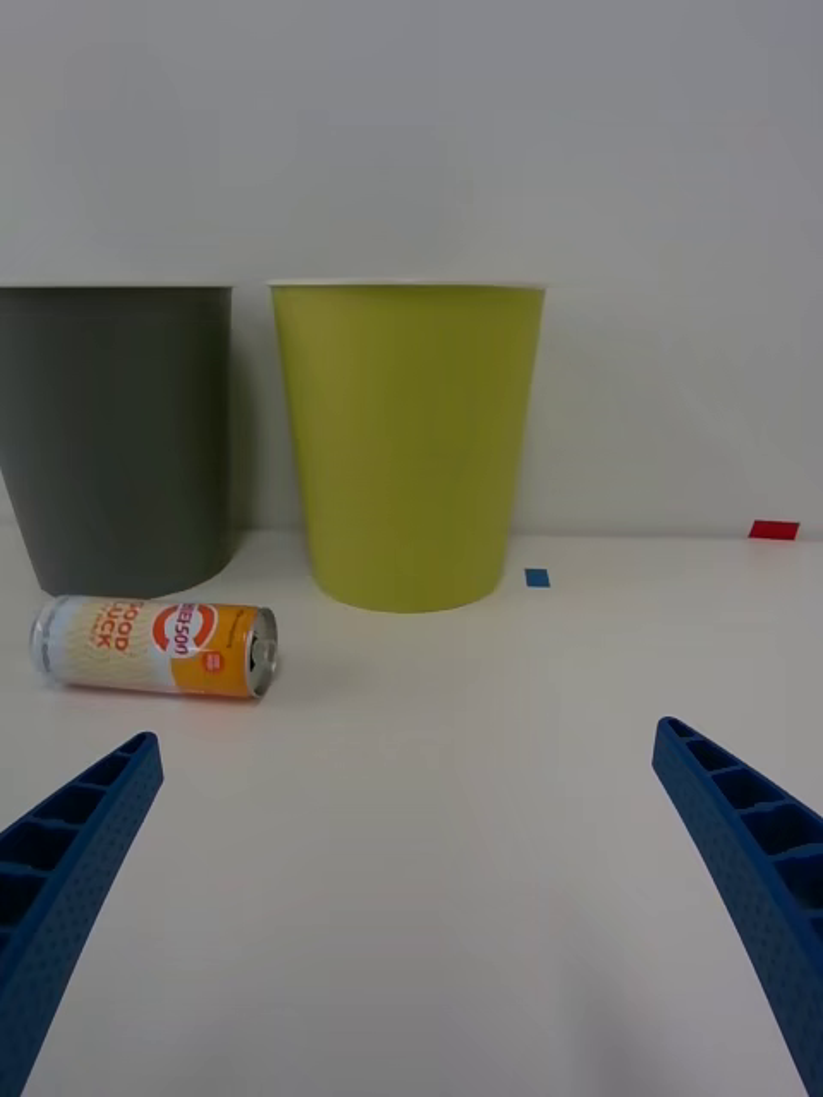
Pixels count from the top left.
Let's figure out how wide the can near (153, 647) is. In m, please. Round it.
About 0.05m
how long the can near (153, 647) in real life
In m, please. Round it.
About 0.14m
